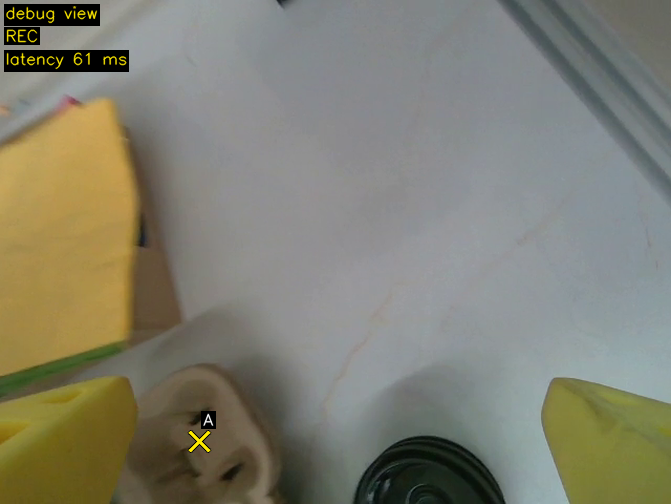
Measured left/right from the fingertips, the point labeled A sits 10.2 centimetres to the left.
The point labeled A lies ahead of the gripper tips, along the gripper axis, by 13.9 centimetres.
